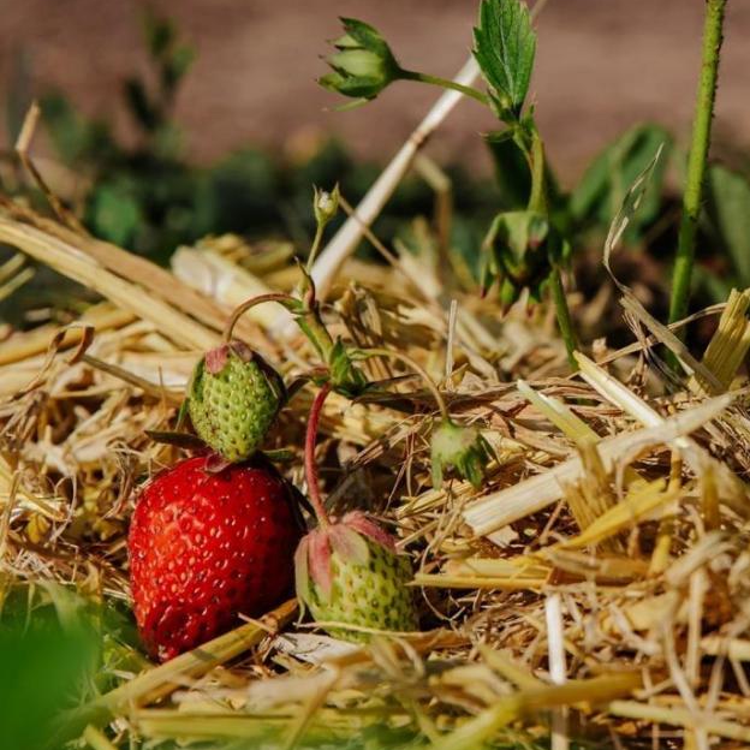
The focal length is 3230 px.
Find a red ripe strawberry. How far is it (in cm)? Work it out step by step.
Location: (208, 549)
Opposite edges: (147, 650), (263, 462)
Apparent span = sqrt((263 - 147)^2 + (650 - 462)^2) = 221 px
True span: about 3.6 cm
Distance = focal length * true span / apparent span = 3230 * 3.6 / 221 = 52.6 cm
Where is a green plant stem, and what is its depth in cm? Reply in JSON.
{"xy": [698, 136], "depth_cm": 53.0}
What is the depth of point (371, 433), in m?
0.568
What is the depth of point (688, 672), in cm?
49.2
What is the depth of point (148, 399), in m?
0.581
